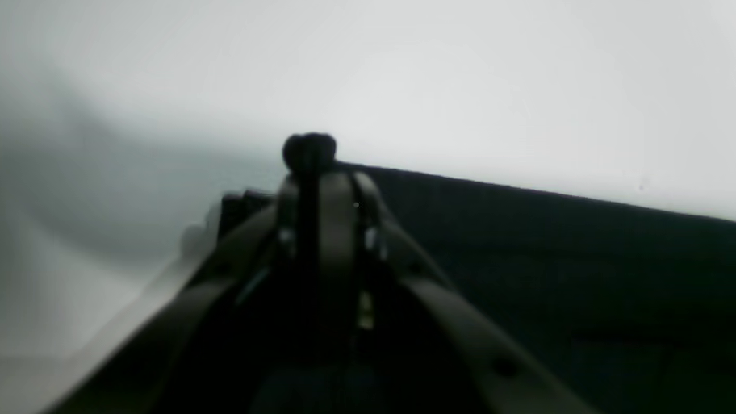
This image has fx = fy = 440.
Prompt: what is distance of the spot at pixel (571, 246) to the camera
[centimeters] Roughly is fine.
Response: It's roughly 20 centimeters from the lens.

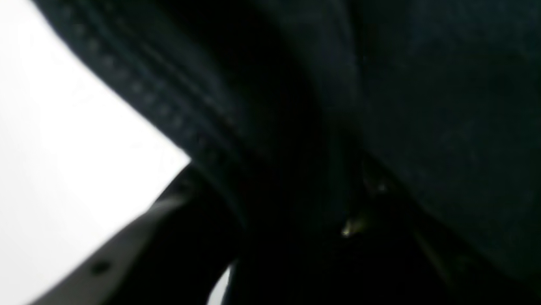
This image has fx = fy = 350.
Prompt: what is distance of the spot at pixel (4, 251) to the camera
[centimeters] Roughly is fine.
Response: It's roughly 20 centimeters from the lens.

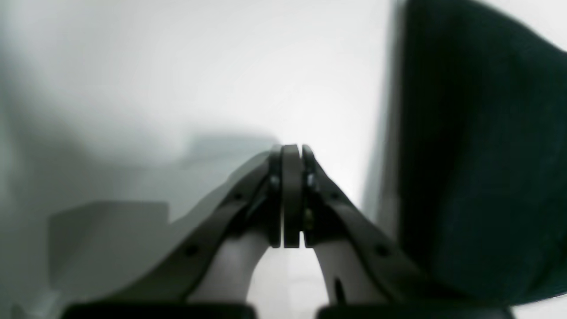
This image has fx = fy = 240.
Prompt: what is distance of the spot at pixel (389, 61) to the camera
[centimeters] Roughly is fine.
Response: It's roughly 14 centimeters from the lens.

